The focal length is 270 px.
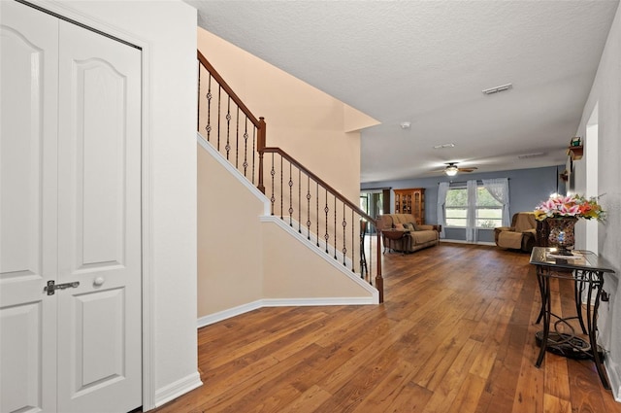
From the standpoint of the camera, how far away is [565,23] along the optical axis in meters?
1.93

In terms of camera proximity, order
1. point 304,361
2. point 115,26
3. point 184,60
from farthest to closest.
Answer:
point 304,361
point 184,60
point 115,26

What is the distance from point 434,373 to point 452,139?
171 inches

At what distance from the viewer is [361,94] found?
125 inches

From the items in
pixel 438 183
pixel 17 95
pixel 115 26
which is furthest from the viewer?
pixel 438 183

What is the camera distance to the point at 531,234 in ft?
23.8

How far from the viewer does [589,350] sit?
6.87ft

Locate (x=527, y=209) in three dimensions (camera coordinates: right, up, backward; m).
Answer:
(6.88, -0.09, -8.54)

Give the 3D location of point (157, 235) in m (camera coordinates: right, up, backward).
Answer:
(-0.92, -0.18, -1.63)

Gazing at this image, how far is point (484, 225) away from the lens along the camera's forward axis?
9.28m

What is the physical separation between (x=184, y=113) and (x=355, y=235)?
343 cm

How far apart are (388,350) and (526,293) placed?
2847 mm

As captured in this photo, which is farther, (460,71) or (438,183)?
(438,183)

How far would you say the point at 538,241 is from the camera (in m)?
7.02

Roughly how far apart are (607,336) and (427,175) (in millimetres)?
8537

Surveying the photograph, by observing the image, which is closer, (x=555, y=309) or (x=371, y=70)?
(x=371, y=70)

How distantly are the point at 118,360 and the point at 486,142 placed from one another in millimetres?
6232

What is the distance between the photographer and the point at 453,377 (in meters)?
1.89

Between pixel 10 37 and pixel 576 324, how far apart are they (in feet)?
16.0

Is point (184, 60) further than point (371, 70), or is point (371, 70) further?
point (371, 70)

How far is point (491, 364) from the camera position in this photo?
2.04 metres

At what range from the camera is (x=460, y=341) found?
2.41 meters

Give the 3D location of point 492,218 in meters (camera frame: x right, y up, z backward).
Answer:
(6.20, -0.40, -9.18)
